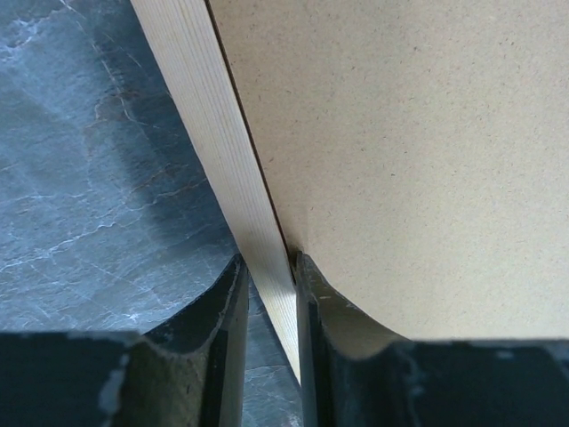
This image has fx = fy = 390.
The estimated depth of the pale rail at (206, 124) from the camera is 4.7in.
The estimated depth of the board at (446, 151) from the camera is 5.6in.
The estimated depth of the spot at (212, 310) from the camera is 3.6in.
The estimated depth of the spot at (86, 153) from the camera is 4.6in.
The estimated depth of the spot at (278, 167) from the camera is 5.3in.
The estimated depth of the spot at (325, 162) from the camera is 5.4in.
